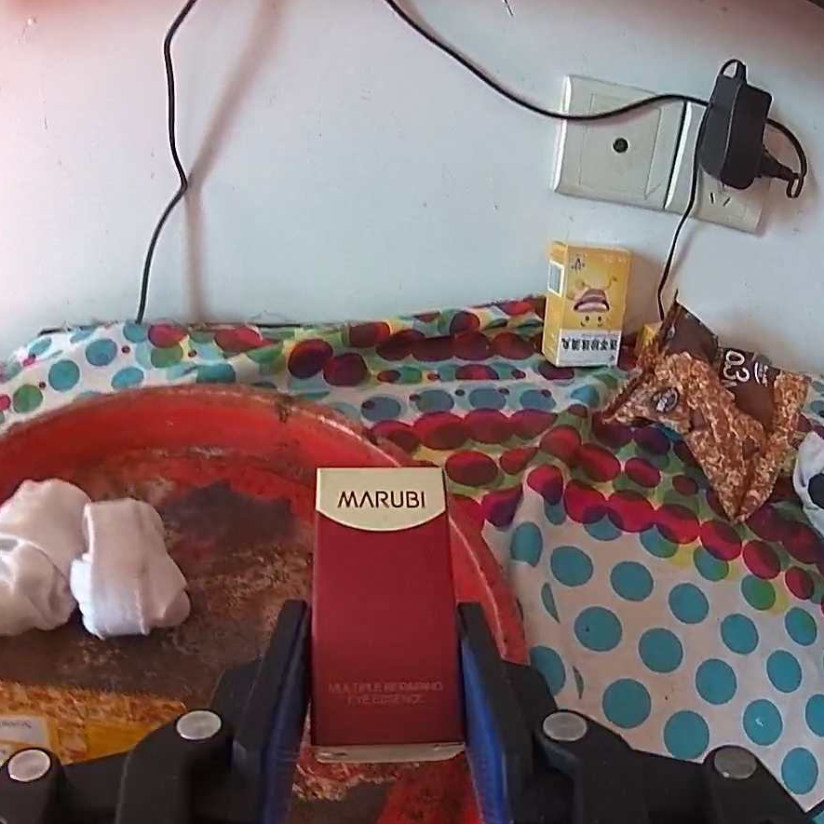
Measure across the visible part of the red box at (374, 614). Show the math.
Real size ≈ 2.6 cm
Edges: (312, 615), (454, 613)
Size in pixels = sqrt((454 - 312)^2 + (615 - 613)^2) = 142 px
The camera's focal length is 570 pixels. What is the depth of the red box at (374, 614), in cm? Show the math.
Depth = focal length * real size / size in pixels = 570 * 2.6 / 142 = 10.4 cm
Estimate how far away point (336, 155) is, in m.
0.34
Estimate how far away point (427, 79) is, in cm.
29.7
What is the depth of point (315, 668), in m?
0.10
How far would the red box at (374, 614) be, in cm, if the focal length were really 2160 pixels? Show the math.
Depth = focal length * real size / size in pixels = 2160 * 2.6 / 142 = 39.5 cm
